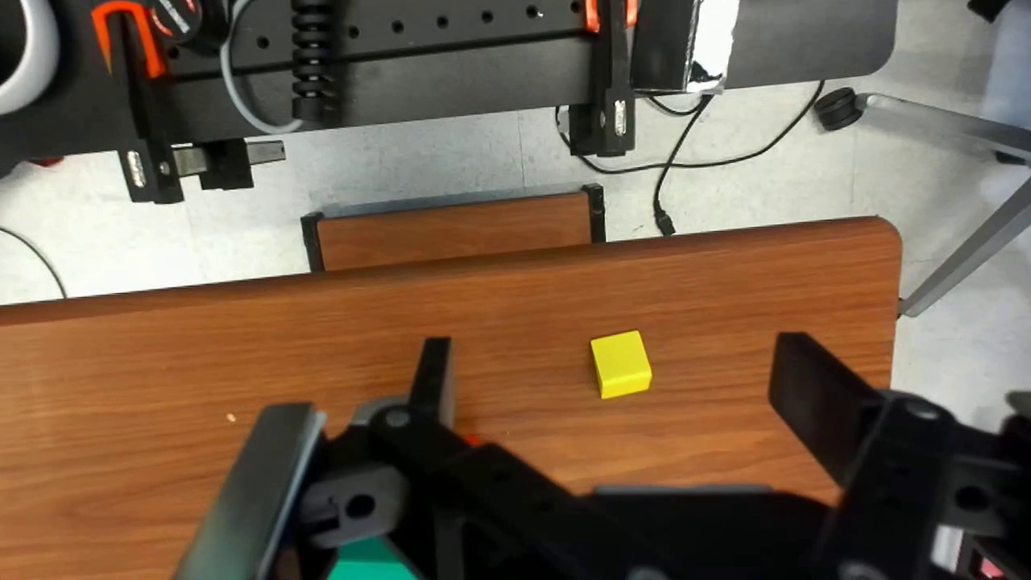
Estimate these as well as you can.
the yellow block at [621, 357]_width:
3.1 centimetres
measured depth of the yellow block at [621, 357]:
34.8 centimetres
